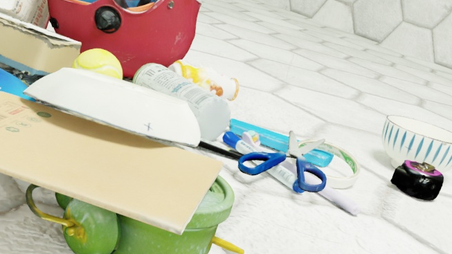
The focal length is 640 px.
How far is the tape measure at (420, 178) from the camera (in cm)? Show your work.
Opposite edges: (394, 170), (440, 189)
Physical span across the view ≈ 6.4 cm
Span in pixels = sqrt((440 - 394)^2 + (189 - 170)^2) = 50 px
Depth = focal length * physical span / span in pixels = 640 * 6.4 / 50 = 81.9 cm
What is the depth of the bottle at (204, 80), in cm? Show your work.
Opposite edges: (171, 64), (238, 94)
Physical span across the view ≈ 10.8 cm
Span in pixels = sqrt((238 - 171)^2 + (94 - 64)^2) = 73 px
Depth = focal length * physical span / span in pixels = 640 * 10.8 / 73 = 94.7 cm
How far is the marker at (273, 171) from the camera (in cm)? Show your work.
Opposite edges: (225, 133), (296, 184)
Physical span across the view ≈ 10.2 cm
Span in pixels = sqrt((296 - 225)^2 + (184 - 133)^2) = 87 px
Depth = focal length * physical span / span in pixels = 640 * 10.2 / 87 = 75.0 cm
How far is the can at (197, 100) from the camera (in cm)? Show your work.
Opposite edges: (145, 64), (226, 132)
Physical span across the view ≈ 13.7 cm
Span in pixels = sqrt((226 - 145)^2 + (132 - 64)^2) = 106 px
Depth = focal length * physical span / span in pixels = 640 * 13.7 / 106 = 82.7 cm
